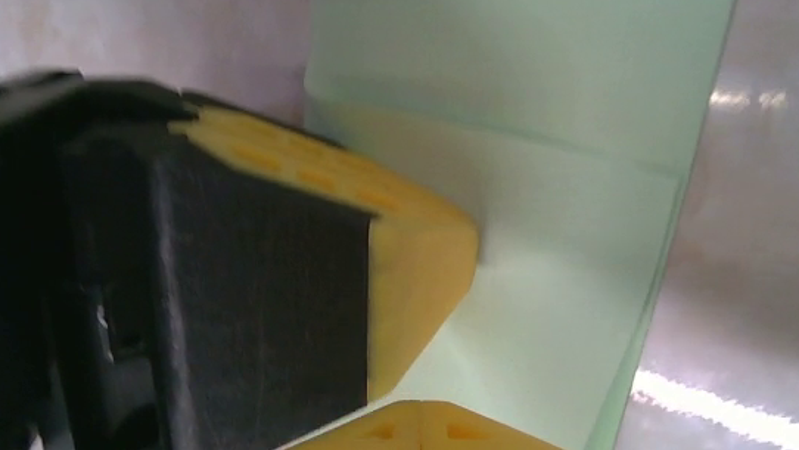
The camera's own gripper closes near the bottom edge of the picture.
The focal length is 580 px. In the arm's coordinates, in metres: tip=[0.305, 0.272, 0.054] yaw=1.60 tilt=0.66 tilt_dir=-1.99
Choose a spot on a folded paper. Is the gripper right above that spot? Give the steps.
Folded paper: pixel (540, 28)
Where the gripper would land: (533, 343)
Offset right in the image ≈ 0.001 m
Offset up in the image ≈ 0.066 m
Image right, in the arm's axes = (cos(yaw), sin(yaw)) = (cos(1.60), sin(1.60)) = (-0.029, 1.000)
Image up, in the arm's axes = (-sin(yaw), cos(yaw)) = (-1.000, -0.029)
Move = offset right × image right + offset up × image up = 0.001 × (-0.029, 1.000) + 0.066 × (-1.000, -0.029) = (-0.066, -0.001) m
New position = tip + move = (0.305, 0.272) + (-0.066, -0.001) = (0.239, 0.271) m
Length of the move = √((-0.066)² + (-0.001)²) = 0.066 m
Lined up (within 0.02 m)? 0.066 ≥ 0.02, so no
